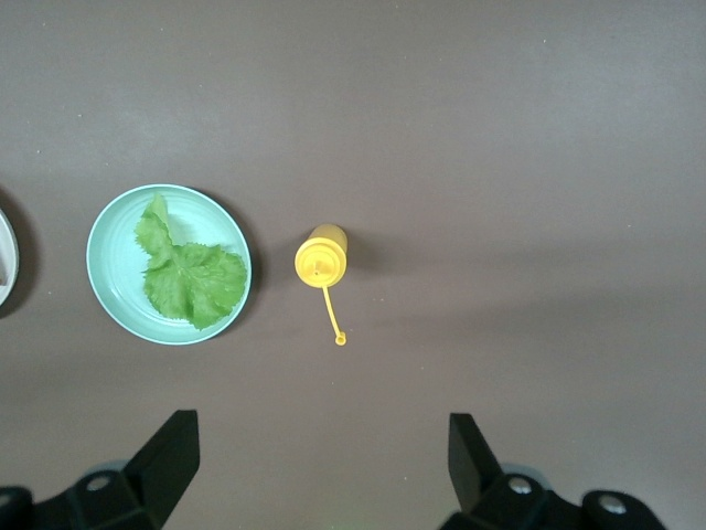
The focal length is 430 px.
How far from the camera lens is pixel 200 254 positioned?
1.703 ft

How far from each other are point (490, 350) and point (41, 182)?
0.600 metres

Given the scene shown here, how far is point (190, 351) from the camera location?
563 millimetres

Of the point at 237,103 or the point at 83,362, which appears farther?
the point at 83,362

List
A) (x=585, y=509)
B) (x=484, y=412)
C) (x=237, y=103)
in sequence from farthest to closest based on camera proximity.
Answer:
1. (x=484, y=412)
2. (x=237, y=103)
3. (x=585, y=509)

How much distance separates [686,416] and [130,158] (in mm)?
803

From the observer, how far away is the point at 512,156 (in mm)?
506

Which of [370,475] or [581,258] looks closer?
[581,258]

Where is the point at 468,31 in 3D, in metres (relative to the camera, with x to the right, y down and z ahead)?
(0.126, -0.264, 0.476)

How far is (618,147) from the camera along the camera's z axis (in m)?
0.504

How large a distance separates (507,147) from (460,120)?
0.065 meters

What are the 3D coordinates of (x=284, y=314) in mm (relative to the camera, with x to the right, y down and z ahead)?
(-92, 61, 551)

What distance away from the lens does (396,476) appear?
23.83 inches

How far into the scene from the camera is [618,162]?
508 millimetres

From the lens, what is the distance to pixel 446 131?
500 mm

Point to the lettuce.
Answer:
(189, 276)

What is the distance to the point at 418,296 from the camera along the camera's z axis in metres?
0.545

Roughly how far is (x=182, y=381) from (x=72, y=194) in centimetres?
27.3
